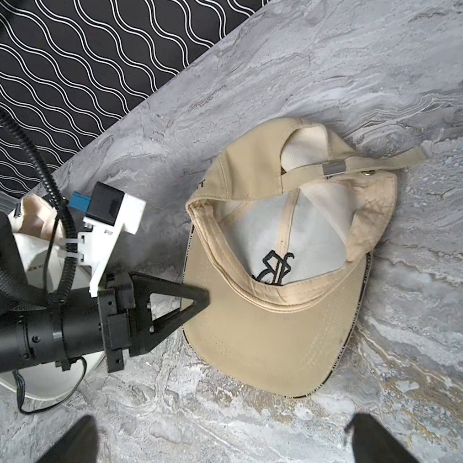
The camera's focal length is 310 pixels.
| gripper approach offset of the small metal buckle at pixel (334, 168) | 23.7 centimeters |
| side offset from the fingertips to the cap at pixel (278, 331) | right: 4.9 centimeters |
| side shift to align with the small metal buckle at pixel (334, 168) | right: 9.9 centimeters |
| the small metal buckle at pixel (334, 168) vertical alignment error from the gripper axis, hand camera | up: 2.8 centimeters |
